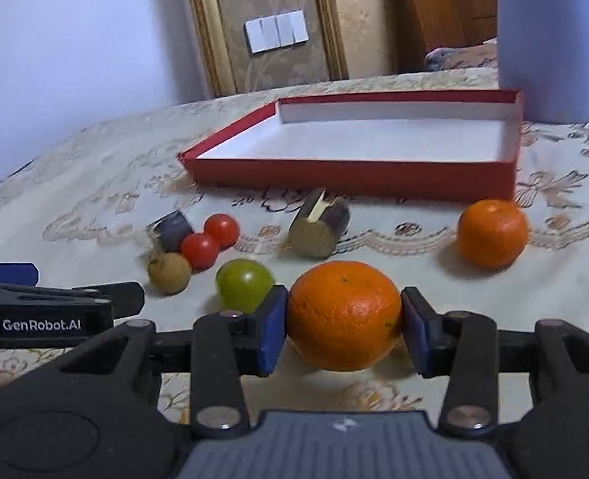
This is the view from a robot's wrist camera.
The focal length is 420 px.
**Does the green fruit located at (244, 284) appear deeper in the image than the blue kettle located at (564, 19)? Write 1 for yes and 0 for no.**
0

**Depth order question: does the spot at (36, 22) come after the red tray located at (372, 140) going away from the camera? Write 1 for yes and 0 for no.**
1

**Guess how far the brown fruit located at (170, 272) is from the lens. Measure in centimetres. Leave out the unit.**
28

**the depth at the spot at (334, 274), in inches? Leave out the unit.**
5

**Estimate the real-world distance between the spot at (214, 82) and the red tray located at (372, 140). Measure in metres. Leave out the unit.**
0.76

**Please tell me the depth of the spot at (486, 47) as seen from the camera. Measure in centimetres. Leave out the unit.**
115

